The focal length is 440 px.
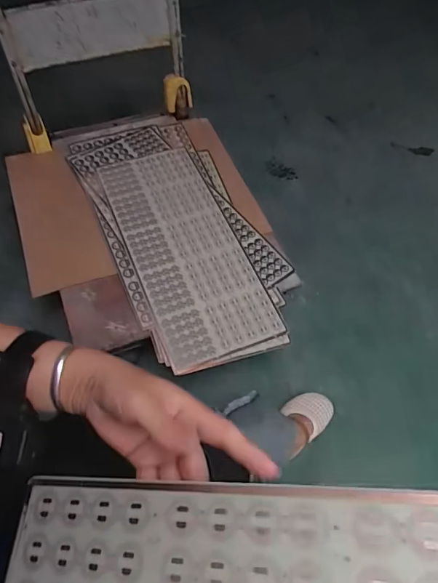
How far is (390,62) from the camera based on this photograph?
4.280ft

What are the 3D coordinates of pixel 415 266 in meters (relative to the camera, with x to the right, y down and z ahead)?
(0.555, -0.071, 1.227)

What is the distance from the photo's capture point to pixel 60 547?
1.041 ft

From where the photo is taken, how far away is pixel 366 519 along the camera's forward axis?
249mm

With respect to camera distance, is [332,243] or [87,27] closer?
[87,27]

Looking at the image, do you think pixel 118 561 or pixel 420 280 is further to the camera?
pixel 420 280

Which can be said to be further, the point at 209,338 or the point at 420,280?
the point at 420,280

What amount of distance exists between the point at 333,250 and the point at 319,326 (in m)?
0.249

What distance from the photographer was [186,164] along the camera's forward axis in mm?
1119

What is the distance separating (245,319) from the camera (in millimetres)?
915

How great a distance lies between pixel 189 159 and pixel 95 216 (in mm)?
293

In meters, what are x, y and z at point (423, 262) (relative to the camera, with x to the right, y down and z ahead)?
(0.578, -0.083, 1.229)

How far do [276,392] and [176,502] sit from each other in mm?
748

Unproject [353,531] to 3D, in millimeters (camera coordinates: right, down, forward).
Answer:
(77, 137, 249)

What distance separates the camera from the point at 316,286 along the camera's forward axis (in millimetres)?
1193

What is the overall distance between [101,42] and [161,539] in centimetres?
100.5

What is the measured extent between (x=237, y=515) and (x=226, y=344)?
0.612 metres

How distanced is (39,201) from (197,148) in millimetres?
429

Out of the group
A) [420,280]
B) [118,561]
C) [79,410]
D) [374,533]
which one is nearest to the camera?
[374,533]

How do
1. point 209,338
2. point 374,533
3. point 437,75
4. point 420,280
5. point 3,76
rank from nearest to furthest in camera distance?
point 374,533 → point 209,338 → point 420,280 → point 437,75 → point 3,76

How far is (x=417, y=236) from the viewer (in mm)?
1278

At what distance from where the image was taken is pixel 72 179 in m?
1.082

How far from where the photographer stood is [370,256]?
1.256 metres
